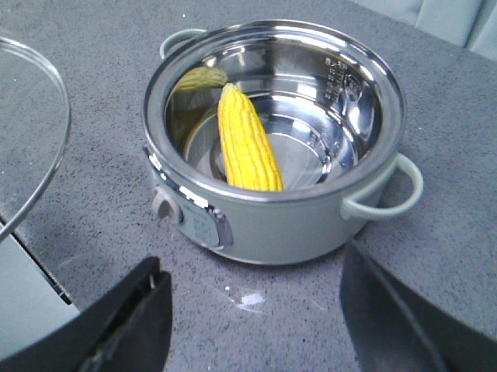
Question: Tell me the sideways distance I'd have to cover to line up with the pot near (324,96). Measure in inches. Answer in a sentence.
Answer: Measured sideways from the fingers, the position of the pot near (324,96) is 3.3 in to the right.

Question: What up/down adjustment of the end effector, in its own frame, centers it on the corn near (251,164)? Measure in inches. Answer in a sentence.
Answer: In gripper coordinates, the vertical correction needed to align with the corn near (251,164) is 1.6 in down.

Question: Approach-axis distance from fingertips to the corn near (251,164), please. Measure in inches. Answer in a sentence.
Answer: The forward offset of the corn near (251,164) from the gripper's fingertips along the approach axis is 9.3 in.

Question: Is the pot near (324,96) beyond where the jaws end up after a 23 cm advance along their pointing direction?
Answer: yes

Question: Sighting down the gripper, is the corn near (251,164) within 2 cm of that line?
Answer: no

